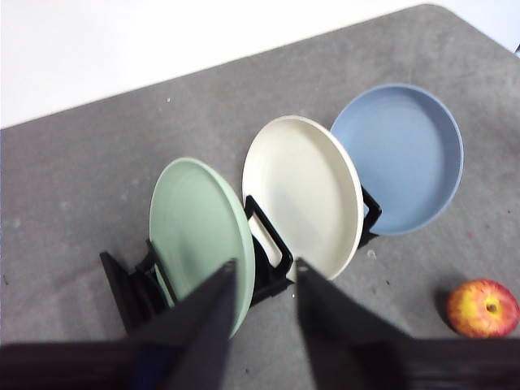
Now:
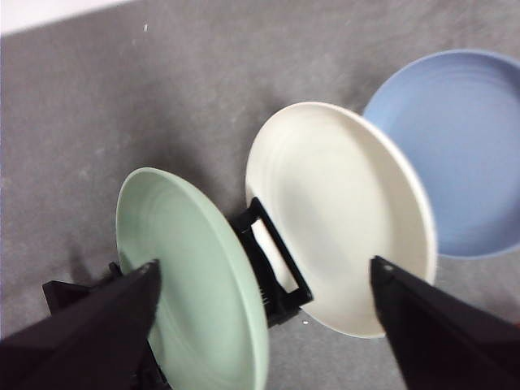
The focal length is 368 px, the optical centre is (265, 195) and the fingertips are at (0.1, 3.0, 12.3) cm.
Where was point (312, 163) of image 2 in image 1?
[287, 166]
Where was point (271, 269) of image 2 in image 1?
[265, 254]
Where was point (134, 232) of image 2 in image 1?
[162, 224]
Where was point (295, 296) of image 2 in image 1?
[281, 266]
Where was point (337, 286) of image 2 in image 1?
[311, 252]
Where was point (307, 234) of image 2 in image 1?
[287, 219]
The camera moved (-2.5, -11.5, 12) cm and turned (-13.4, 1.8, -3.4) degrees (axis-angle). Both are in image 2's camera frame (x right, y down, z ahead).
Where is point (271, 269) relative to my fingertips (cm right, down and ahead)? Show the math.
In image 1: (265, 254)
Lens distortion: small
With the camera's turn undone = (265, 254) rotated by (13.4, -1.8, 3.4) degrees = (253, 167)
Parallax in y = 167 - 269 = -102 px
Pixels from centre = 167 - 195 = -28 px
Depth = (focal length * move down - pixels from centre * move ahead) / parallax = (368 * (-11.5) - (-28) * 12) / (-102) = (-4232 - (-336)) / (-102) = -3896 / (-102) = 38.2 cm
Right of the camera = (x - centre x) * depth / focal length = (271 - 265) * 38.2 / 368 = 0.6 cm
Down from the camera = (y - centre y) * depth / focal length = (269 - 195) * 38.2 / 368 = 7.7 cm
From the fingertips = (right, down, depth) - fingertips = (0.6, 7.7, 38.2) - (0.1, 3.0, 12.3) = (0.5, 4.7, 25.9) cm
If I closed now, would that point be between the fingertips? no
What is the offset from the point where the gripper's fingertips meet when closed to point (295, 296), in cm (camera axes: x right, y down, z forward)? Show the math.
In image 1: (281, 266)
Lens distortion: small
With the camera's turn undone = (281, 266) rotated by (13.4, -1.8, 3.4) degrees = (268, 180)
Parallax in y = 180 - 296 = -116 px
Pixels from centre = 180 - 195 = -15 px
Depth = (focal length * move down - pixels from centre * move ahead) / parallax = (368 * (-11.5) - (-15) * 12) / (-116) = (-4232 - (-180)) / (-116) = -4052 / (-116) = 34.9 cm
Right of the camera = (x - centre x) * depth / focal length = (295 - 265) * 34.9 / 368 = 2.8 cm
Down from the camera = (y - centre y) * depth / focal length = (296 - 195) * 34.9 / 368 = 9.6 cm
From the fingertips = (right, down, depth) - fingertips = (2.8, 9.6, 34.9) - (0.1, 3.0, 12.3) = (2.7, 6.6, 22.6) cm
If I closed now, would that point be between the fingertips? no
